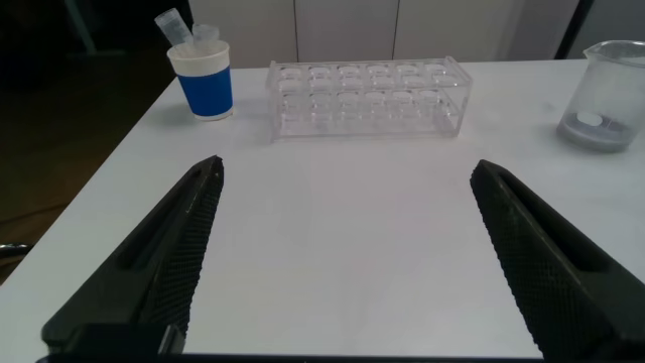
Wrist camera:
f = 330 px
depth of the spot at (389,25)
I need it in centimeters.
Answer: 127.5cm
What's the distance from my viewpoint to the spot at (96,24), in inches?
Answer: 113.3in
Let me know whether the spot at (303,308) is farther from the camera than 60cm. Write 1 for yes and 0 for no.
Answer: 0
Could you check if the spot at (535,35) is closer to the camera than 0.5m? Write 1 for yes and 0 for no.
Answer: 0
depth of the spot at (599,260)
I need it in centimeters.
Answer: 7.4cm
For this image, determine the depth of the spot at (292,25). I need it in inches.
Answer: 50.7in
